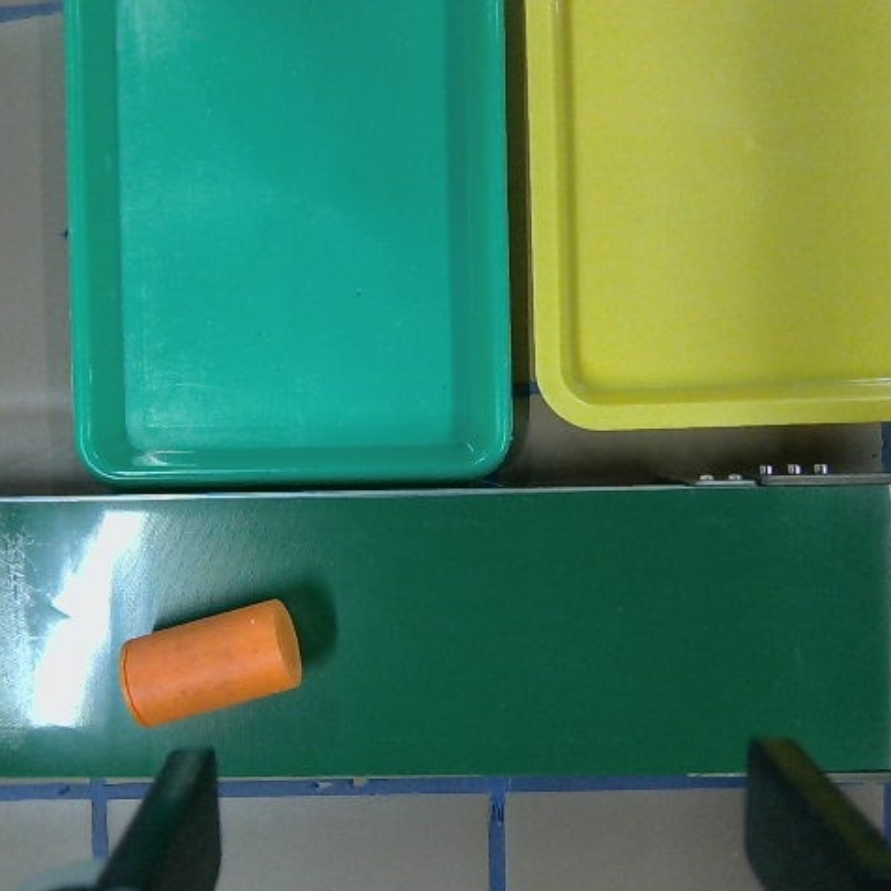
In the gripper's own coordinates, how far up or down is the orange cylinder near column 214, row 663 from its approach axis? Move the gripper 8.1 cm down.
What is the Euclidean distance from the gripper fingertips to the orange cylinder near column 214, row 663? Distance is 30.4 cm.
